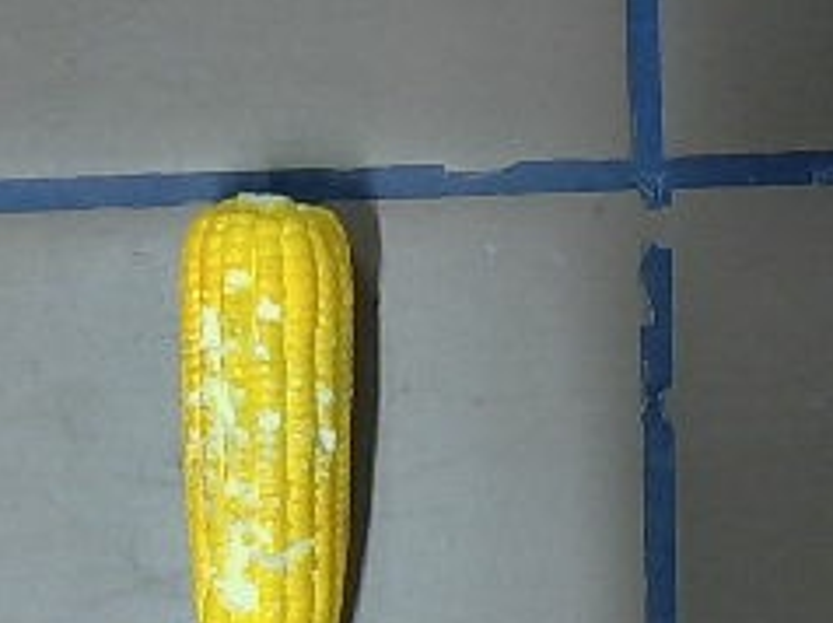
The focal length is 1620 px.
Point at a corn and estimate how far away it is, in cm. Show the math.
Pixel: (267, 257)
Edge pixels: (187, 495), (348, 495)
Apparent size = 348 - 187 = 161 px
Physical size ≈ 4.6 cm
Depth = focal length * physical size / apparent size = 1620 * 4.6 / 161 = 46.3 cm
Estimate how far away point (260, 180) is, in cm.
49.3
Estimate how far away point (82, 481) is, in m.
0.511
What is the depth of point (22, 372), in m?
0.505
